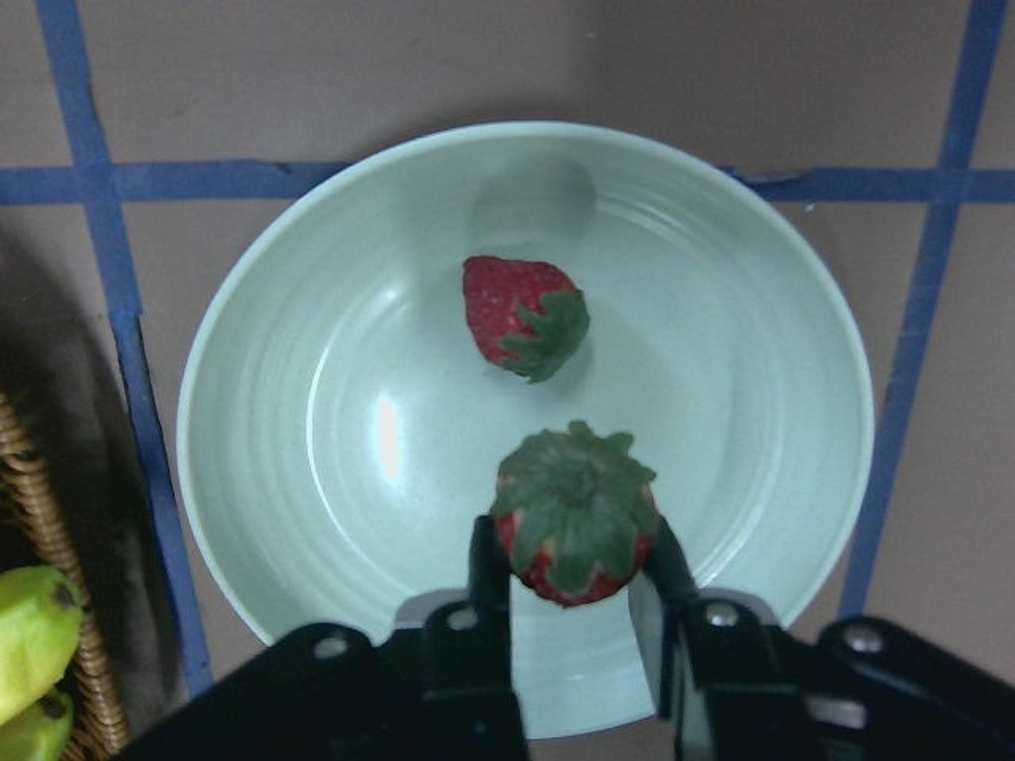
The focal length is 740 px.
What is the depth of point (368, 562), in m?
0.239
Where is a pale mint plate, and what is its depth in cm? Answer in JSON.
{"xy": [351, 427], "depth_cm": 22.1}
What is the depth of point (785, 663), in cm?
9.9
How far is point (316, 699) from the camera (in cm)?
9.7
